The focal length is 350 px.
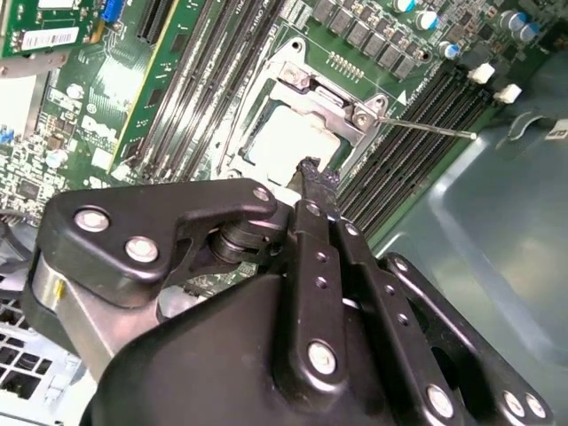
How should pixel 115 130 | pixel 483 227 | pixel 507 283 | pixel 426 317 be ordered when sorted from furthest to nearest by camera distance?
pixel 115 130 > pixel 483 227 > pixel 507 283 > pixel 426 317

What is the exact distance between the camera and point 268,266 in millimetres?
117

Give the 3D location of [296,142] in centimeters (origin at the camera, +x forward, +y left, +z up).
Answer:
(20.2, -0.8, 3.9)

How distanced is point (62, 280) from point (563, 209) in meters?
0.183

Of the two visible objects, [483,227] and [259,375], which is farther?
[483,227]

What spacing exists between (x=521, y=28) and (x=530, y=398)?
0.173 meters

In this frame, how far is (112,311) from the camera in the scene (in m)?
0.067

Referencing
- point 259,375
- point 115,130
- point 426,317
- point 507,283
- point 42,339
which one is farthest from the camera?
point 42,339

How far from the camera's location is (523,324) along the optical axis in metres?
0.140

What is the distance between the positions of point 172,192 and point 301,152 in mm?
124

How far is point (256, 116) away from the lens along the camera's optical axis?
198mm

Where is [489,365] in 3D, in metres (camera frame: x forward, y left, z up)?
(0.088, -0.053, -0.039)

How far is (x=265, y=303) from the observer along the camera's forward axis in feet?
0.257

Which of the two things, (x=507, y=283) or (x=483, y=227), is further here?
(x=483, y=227)

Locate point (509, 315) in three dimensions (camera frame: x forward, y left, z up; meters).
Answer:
(0.147, -0.096, -0.044)

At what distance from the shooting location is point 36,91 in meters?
0.188

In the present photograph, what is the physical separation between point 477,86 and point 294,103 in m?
0.096

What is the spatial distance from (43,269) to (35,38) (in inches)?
4.17

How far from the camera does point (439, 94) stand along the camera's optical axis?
196 mm

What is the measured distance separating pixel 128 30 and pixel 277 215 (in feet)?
0.444

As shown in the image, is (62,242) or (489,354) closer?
(62,242)

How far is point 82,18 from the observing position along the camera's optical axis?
0.149m

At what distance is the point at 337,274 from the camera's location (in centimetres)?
8.9
